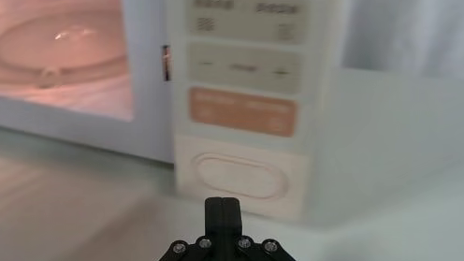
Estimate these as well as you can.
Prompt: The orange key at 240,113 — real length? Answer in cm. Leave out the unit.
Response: 5.7

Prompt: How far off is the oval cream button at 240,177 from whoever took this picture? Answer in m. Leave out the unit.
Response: 0.219

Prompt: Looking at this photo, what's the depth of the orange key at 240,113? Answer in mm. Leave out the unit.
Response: 198

